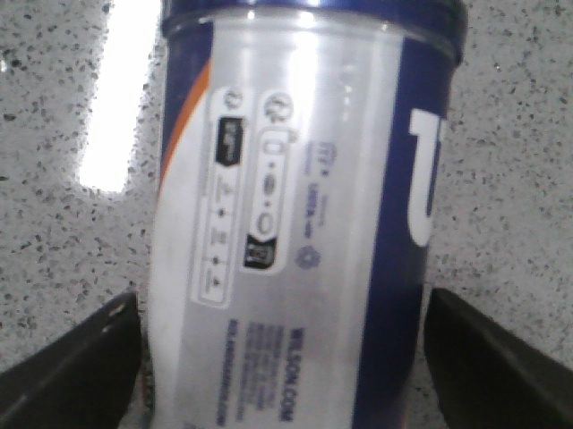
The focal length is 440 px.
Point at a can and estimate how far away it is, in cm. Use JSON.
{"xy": [307, 105], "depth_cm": 7.7}
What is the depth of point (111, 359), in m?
0.097
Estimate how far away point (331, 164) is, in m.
0.078
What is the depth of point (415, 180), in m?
0.084
